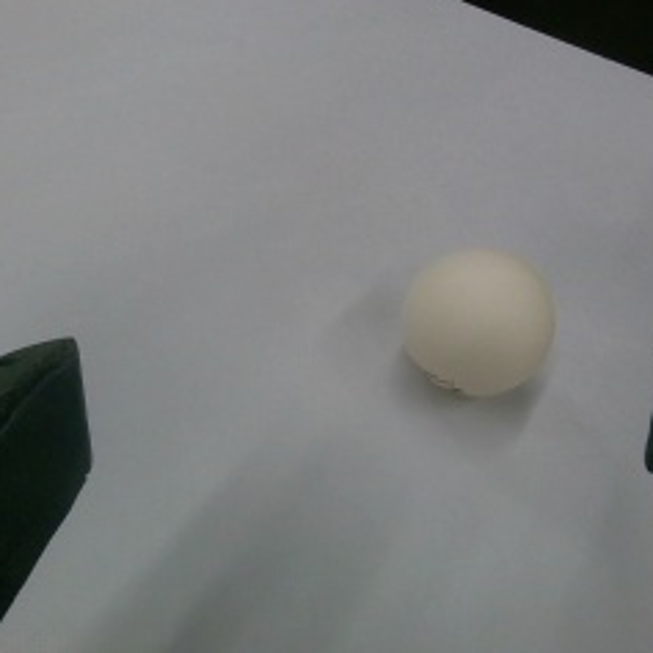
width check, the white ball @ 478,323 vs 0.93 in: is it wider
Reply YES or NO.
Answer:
YES.
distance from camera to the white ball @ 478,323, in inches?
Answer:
Its depth is about 5.8 in.
